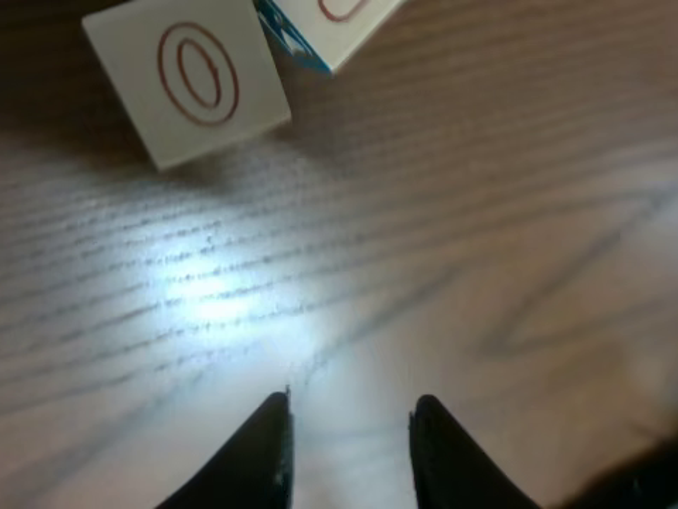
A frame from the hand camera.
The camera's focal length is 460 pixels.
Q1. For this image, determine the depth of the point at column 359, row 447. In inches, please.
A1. Approx. 7.8 in

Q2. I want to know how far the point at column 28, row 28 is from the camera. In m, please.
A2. Approx. 0.102 m

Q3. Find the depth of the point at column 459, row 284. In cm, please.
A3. Approx. 17.6 cm

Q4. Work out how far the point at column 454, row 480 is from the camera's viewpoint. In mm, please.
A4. Approx. 61 mm

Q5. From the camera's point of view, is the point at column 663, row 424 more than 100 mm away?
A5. Yes

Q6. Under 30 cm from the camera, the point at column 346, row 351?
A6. Yes

